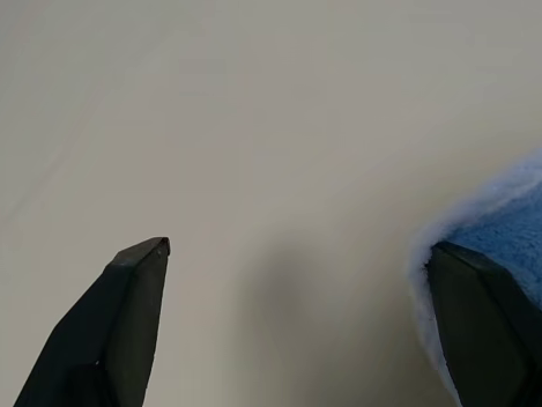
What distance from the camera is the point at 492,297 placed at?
89mm

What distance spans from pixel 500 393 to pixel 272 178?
0.131 metres

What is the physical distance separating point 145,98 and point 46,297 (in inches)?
5.32

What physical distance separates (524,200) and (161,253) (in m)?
0.102

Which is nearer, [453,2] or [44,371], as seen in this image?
[44,371]

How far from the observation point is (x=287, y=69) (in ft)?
0.721

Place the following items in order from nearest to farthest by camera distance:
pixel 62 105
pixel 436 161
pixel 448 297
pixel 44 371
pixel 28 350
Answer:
pixel 44 371 → pixel 448 297 → pixel 436 161 → pixel 28 350 → pixel 62 105

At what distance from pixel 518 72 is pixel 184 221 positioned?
15.1 cm

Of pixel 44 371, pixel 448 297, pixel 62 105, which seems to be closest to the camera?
pixel 44 371

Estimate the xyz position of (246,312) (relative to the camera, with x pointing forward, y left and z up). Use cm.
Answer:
(17.9, 1.0, -4.3)

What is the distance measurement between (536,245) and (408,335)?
0.045m

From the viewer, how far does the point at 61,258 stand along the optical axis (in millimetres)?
270

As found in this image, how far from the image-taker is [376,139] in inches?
6.94

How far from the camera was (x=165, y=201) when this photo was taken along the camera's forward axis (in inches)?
9.22

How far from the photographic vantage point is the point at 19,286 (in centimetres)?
28.7

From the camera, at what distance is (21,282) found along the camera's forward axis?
0.287 metres

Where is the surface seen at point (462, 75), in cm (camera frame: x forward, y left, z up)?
(16.6, -6.9, 4.6)

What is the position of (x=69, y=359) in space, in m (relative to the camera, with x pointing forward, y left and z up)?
(0.073, 0.033, -0.026)

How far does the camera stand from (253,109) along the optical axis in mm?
223

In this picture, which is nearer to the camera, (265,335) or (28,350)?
(265,335)

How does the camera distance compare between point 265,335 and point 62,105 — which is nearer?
point 265,335

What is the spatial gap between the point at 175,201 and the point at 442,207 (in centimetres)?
13.2

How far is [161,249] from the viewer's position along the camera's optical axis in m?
0.115
